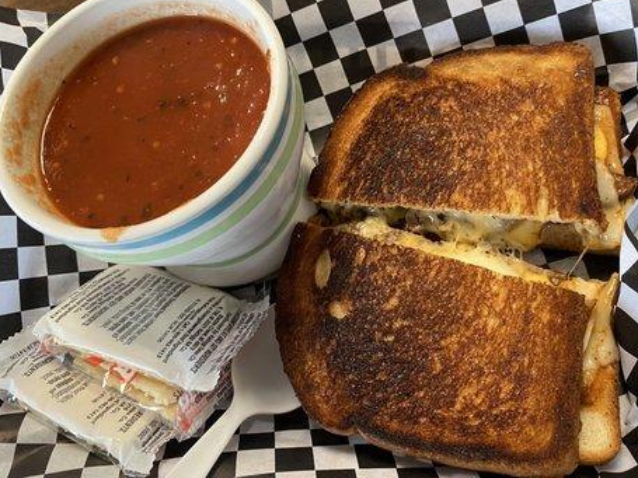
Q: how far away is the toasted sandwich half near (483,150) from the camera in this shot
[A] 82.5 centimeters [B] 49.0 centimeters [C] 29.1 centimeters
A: [B]
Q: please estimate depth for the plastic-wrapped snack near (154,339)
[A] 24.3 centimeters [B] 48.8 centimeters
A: [B]
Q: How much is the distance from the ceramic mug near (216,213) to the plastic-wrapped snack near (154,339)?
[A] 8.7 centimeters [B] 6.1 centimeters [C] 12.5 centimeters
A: [A]
